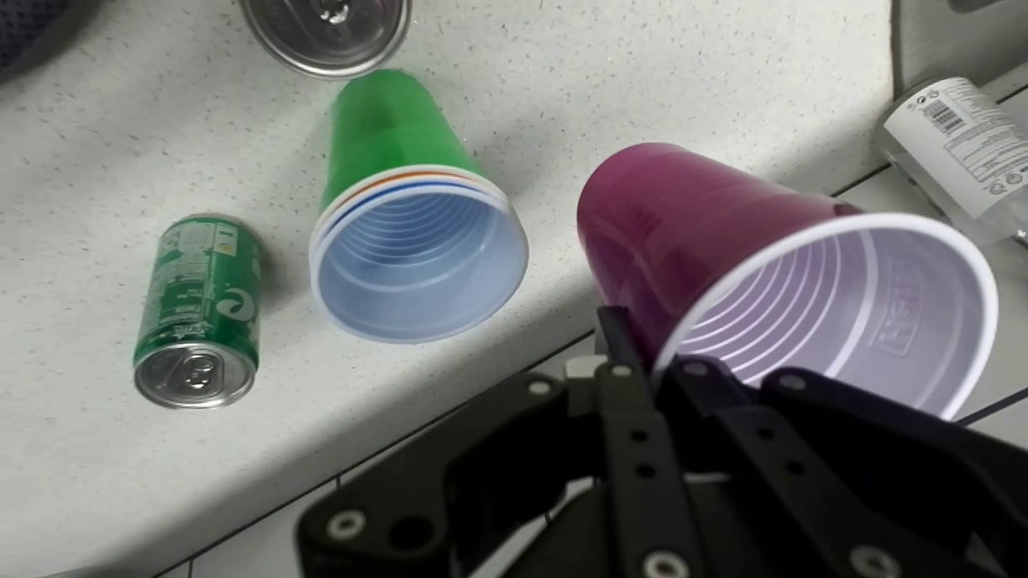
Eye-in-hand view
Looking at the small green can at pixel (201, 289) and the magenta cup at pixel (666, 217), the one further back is the small green can.
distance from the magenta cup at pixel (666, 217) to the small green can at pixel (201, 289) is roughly 0.25m
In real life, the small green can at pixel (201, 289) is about 0.11m long.
